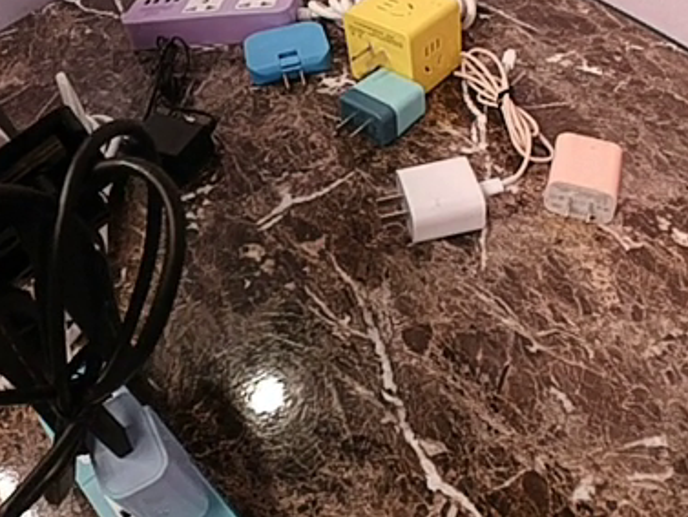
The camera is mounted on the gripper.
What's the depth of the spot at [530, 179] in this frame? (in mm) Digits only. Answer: 376
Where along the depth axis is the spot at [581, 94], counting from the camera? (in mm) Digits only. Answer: 417
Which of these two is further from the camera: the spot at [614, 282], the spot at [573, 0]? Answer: spot at [573, 0]
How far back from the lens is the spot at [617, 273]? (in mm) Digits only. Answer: 329
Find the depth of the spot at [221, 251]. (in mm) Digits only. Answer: 370
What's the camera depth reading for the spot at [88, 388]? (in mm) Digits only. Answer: 169
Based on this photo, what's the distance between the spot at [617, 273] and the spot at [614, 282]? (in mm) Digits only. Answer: 7
